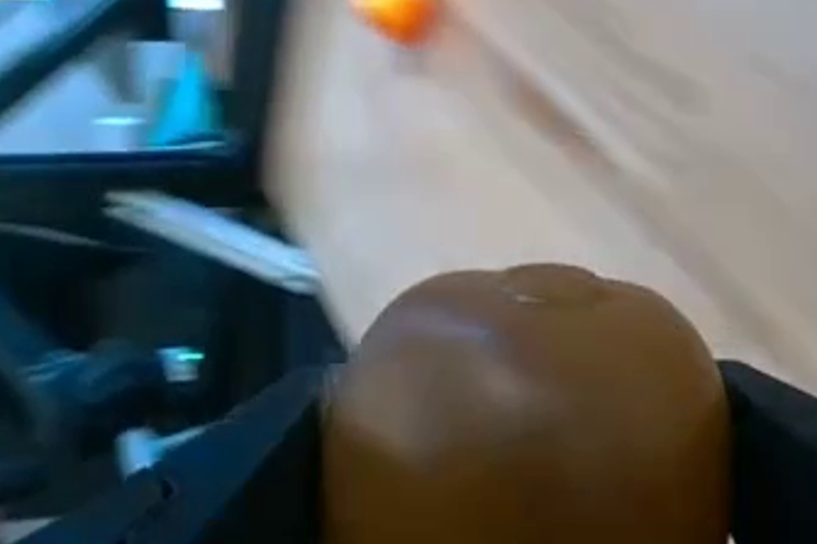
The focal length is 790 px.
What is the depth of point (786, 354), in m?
0.225
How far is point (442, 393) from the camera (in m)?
0.083
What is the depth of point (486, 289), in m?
0.095
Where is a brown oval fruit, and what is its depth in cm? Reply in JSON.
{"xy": [528, 489], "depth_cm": 7.9}
